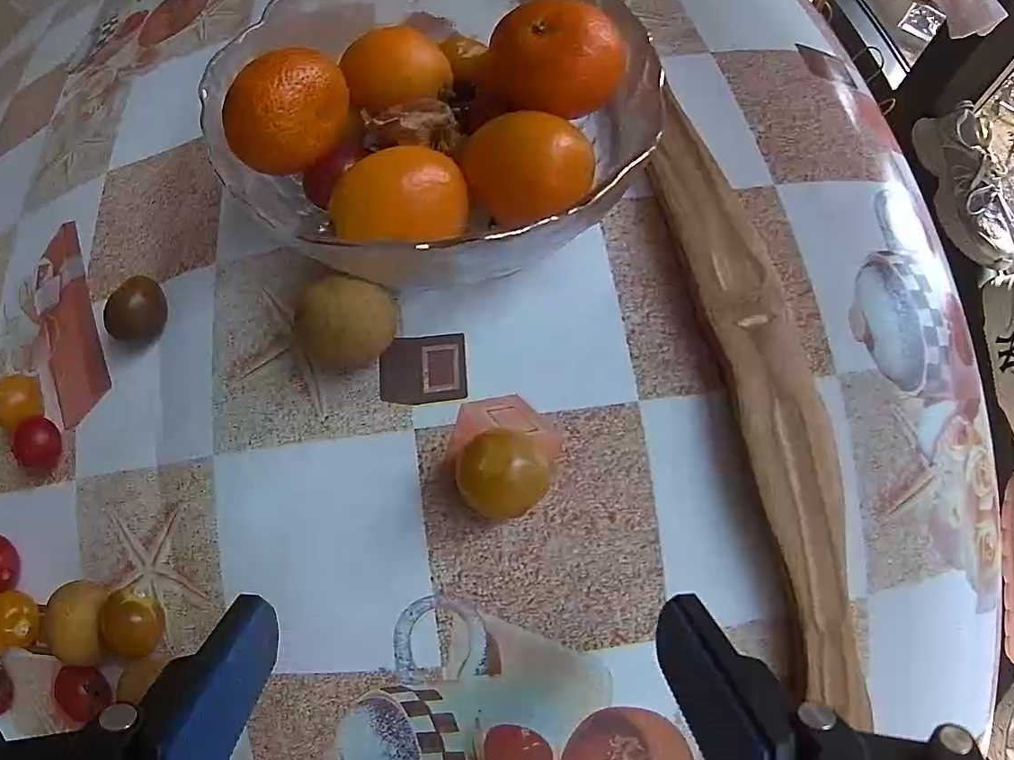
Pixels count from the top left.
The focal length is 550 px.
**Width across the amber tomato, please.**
About 2.3 cm.

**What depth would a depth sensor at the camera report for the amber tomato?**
About 13.3 cm.

